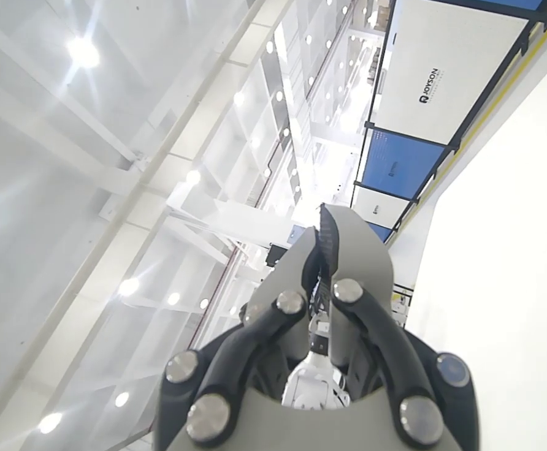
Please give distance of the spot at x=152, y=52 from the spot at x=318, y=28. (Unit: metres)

3.49 m

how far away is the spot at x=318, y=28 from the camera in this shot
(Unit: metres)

5.33 m

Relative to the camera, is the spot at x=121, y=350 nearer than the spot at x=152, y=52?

no

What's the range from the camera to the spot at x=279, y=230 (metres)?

4.01 m

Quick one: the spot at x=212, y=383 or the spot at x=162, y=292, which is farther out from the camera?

the spot at x=162, y=292

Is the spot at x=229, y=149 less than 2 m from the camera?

no

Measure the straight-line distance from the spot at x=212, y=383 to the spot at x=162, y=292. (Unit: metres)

4.68 m

